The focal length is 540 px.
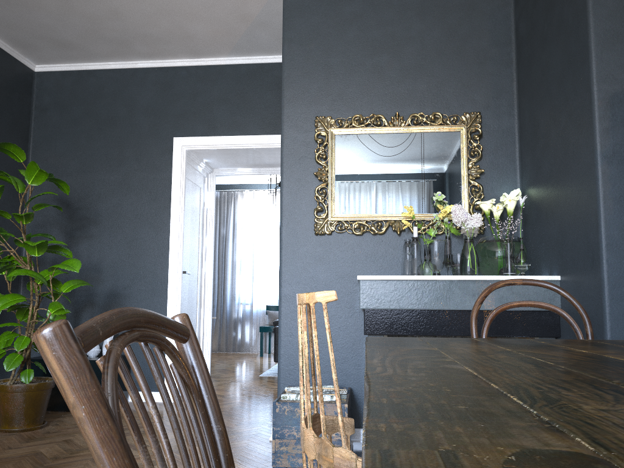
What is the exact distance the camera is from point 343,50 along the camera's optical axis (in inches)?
140

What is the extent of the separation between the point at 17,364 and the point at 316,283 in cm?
194

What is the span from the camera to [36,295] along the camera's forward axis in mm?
3595

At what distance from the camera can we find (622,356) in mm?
1069

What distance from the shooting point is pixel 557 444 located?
1.28ft

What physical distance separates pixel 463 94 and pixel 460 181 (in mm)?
574

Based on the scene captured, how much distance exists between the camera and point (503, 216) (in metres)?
3.32

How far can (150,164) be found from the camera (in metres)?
4.80

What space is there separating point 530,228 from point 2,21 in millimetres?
4173

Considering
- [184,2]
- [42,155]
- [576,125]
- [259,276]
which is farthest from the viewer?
[259,276]

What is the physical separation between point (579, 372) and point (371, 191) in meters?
2.63

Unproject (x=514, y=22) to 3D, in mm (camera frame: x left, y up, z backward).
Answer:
(-1290, 1403, -3450)

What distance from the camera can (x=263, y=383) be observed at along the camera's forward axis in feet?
18.4

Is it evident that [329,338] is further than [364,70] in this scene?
No

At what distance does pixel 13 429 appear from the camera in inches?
134

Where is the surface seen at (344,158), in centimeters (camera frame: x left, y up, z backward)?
(-21, 54, -344)

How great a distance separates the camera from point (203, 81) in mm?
4834

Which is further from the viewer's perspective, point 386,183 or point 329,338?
point 386,183

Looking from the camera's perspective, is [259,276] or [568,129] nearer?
[568,129]

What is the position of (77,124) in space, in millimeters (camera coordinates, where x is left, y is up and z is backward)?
(2130, 1073, -4913)

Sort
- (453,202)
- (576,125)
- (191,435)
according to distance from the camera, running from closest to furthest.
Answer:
(191,435), (576,125), (453,202)

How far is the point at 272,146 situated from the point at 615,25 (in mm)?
2912

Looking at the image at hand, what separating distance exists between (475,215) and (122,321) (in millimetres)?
2654
